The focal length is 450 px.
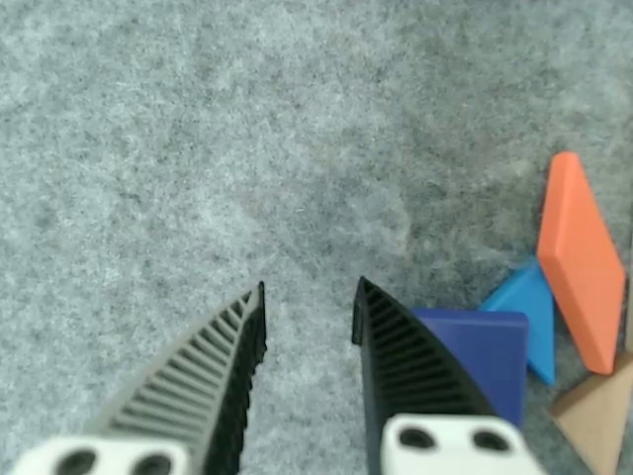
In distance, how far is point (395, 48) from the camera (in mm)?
151

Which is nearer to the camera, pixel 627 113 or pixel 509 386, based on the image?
pixel 509 386

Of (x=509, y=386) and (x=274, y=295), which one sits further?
(x=274, y=295)

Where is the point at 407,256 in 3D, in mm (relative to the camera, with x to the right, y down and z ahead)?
(35, 8, 154)

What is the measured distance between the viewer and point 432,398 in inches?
3.70

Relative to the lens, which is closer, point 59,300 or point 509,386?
point 509,386

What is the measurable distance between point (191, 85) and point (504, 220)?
11.5 cm

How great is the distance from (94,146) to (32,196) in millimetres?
26

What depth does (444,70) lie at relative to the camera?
152 millimetres

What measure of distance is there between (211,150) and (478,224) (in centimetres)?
9.4

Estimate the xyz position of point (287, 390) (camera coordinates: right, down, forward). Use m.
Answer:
(-0.006, 0.054, 0.154)

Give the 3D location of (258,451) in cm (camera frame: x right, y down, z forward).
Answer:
(-1.6, 7.5, 15.6)

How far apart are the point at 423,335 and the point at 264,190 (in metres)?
0.07

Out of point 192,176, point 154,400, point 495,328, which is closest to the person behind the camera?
point 154,400

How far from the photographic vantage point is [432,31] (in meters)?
0.15

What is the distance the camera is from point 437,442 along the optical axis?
7.9cm

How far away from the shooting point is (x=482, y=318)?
12.9 centimetres

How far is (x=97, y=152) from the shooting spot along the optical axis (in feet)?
0.49

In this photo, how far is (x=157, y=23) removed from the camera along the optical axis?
147 millimetres

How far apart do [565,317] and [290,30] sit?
126 mm

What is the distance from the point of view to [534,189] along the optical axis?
15.5cm

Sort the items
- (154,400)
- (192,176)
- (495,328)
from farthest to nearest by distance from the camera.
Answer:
(192,176) → (495,328) → (154,400)

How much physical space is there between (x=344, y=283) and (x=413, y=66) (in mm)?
77
